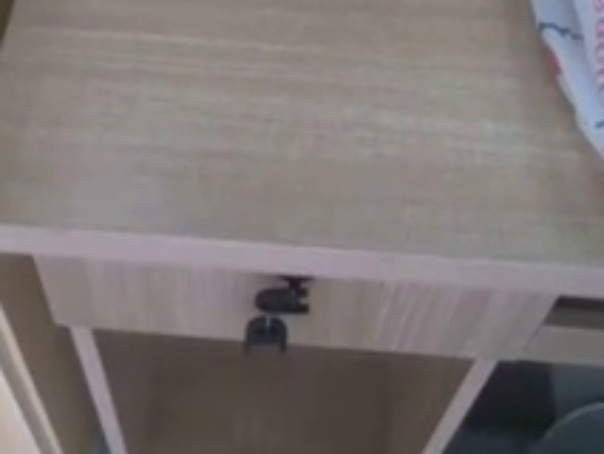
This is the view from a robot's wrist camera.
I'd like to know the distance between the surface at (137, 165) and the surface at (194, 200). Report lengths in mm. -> 36 millimeters
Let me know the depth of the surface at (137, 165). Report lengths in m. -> 0.478 meters
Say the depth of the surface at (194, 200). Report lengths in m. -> 0.471 meters
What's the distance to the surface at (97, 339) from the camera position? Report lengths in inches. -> 25.8 inches
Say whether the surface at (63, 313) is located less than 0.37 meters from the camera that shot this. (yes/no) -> No
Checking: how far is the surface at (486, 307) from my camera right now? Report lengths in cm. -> 53.9 centimeters
